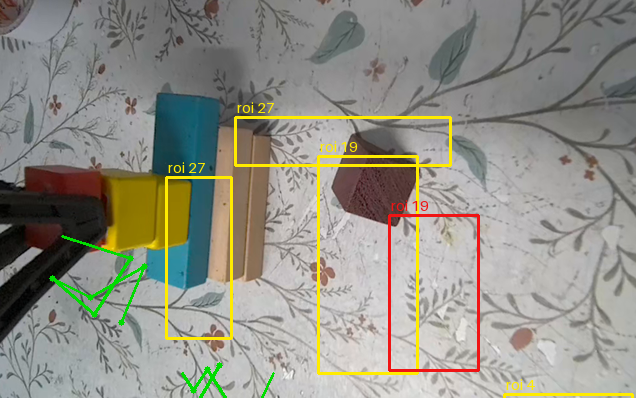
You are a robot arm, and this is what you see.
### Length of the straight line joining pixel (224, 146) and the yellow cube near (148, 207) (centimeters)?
~4.7 cm

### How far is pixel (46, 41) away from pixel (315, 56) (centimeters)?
~23.9 cm

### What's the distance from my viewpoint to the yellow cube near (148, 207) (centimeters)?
~19.9 cm

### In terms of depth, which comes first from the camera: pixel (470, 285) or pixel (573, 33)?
pixel (573, 33)

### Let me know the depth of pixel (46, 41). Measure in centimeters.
~34.8 cm

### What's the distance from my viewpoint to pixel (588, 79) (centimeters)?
~16.3 cm

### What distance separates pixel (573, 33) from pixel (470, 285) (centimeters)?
~11.0 cm

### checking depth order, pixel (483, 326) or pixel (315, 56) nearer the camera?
pixel (483, 326)

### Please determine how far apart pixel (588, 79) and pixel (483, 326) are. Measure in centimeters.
~10.9 cm

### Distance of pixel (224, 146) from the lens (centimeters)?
~22.6 cm

